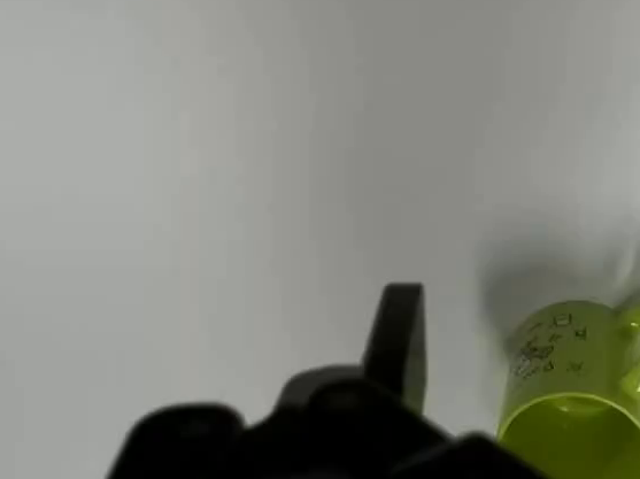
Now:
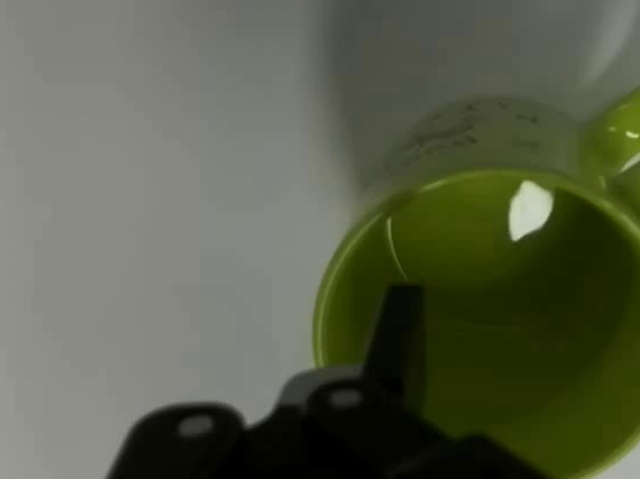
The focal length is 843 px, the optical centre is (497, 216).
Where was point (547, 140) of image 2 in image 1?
[587, 360]
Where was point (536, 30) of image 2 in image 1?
[584, 269]
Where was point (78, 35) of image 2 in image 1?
[361, 297]
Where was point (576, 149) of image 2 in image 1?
[602, 355]
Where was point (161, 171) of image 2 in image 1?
hidden
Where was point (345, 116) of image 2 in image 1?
[494, 318]
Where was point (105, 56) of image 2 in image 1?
[375, 305]
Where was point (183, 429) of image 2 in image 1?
on the gripper
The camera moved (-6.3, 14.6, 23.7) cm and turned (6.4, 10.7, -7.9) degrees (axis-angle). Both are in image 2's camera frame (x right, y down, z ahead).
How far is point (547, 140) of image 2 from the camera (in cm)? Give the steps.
Same point in image 1: (587, 360)
Lens distortion: small
Without the rotation = (587, 360) rotated by (-6.4, -10.7, 7.9) degrees = (402, 460)
Shift in y = 460 - 140 = 320 px
Pixels from centre = 460 - 216 = 244 px
Depth = (focal length * move down - pixels from centre * move ahead) / shift = (843 * 14.6 - 244 * 23.7) / 320 = (12307.8 - 5782.8) / 320 = 6525 / 320 = 20.4 cm
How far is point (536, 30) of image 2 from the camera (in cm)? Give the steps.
Same point in image 1: (584, 269)
Lens distortion: small
Without the rotation = (584, 269) rotated by (-6.4, -10.7, 7.9) degrees = (412, 365)
Shift in y = 365 - 30 = 335 px
Pixels from centre = 365 - 216 = 149 px
Depth = (focal length * move down - pixels from centre * move ahead) / shift = (843 * 14.6 - 149 * 23.7) / 335 = (12307.8 - 3531.3) / 335 = 8776.5 / 335 = 26.2 cm
